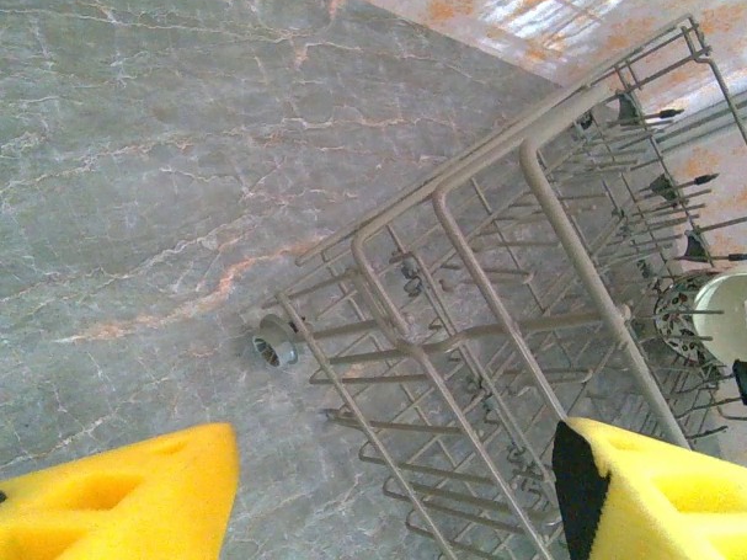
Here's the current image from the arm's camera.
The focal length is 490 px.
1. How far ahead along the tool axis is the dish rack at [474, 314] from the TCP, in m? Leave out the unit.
0.311
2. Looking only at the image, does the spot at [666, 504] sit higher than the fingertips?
no
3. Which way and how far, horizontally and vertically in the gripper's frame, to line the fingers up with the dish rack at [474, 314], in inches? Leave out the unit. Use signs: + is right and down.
(2.9, 6.3)
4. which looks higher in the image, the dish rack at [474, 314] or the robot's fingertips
the dish rack at [474, 314]
